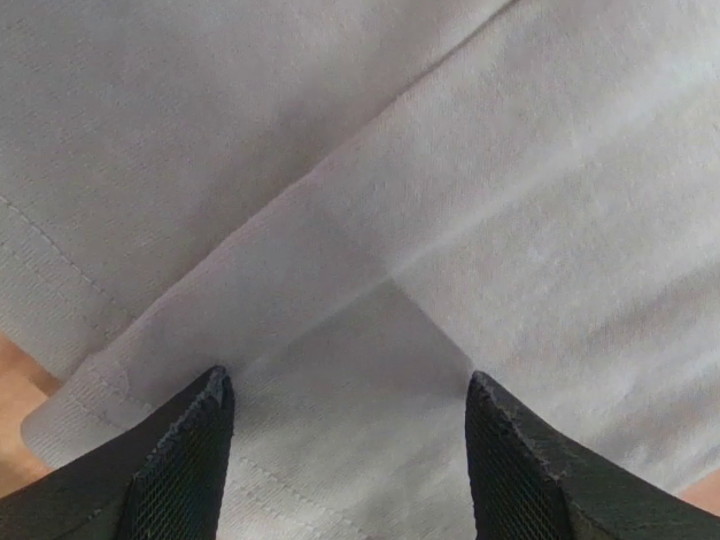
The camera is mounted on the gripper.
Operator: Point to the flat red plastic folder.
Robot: I'd need a view that shows the flat red plastic folder, and this one doesn't.
Operator: Is it more than 19cm from the camera to pixel 412,291? Write 1 for yes and 0 for no.
Robot: 0
